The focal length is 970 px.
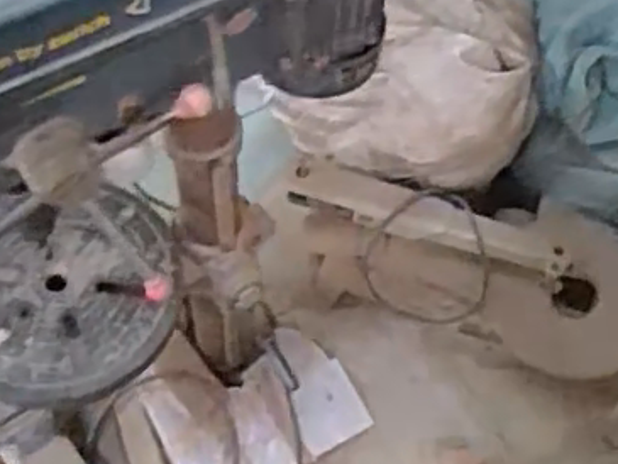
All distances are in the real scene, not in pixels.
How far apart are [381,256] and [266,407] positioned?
279 mm

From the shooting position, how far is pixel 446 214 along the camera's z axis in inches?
54.43

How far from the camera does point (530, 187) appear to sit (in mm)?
1545

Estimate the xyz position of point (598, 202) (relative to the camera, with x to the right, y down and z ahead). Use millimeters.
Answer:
(449, -46, 1507)

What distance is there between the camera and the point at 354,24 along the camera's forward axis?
92.5 centimetres

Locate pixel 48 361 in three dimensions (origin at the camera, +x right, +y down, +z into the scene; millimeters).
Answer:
(-277, 138, 1027)

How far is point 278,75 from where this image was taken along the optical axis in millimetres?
948

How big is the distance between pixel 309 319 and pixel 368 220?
0.27 m

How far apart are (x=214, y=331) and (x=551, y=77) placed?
60.7 centimetres

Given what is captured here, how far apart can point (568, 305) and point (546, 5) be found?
46.8 centimetres

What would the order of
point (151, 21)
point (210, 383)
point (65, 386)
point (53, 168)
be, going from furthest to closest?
point (210, 383)
point (65, 386)
point (53, 168)
point (151, 21)

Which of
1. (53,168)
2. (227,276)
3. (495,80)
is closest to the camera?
(53,168)

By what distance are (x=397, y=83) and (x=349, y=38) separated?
491 millimetres

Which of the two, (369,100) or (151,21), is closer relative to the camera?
(151,21)

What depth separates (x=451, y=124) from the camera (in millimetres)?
1346

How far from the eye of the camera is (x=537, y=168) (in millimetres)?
1523

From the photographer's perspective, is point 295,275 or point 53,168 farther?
point 295,275

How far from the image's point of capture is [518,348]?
151.1 cm

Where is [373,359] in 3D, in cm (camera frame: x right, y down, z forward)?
(10.0, 19.9, 151.6)

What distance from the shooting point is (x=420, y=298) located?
1475 millimetres

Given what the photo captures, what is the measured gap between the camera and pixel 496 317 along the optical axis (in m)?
1.52

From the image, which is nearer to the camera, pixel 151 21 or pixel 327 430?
pixel 151 21

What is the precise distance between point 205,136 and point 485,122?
491 mm
